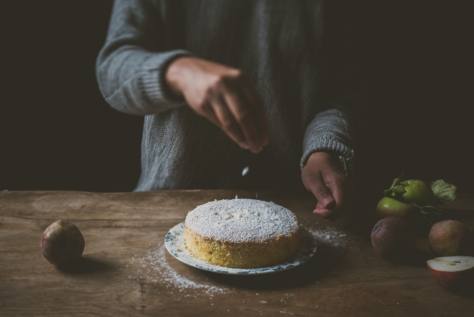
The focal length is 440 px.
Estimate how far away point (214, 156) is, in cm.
104.1
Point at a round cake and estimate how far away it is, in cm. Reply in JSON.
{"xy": [242, 233], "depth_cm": 69.5}
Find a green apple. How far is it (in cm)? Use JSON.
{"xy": [394, 209], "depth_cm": 78.7}
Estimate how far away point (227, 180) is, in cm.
109.8
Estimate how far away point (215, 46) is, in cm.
89.7
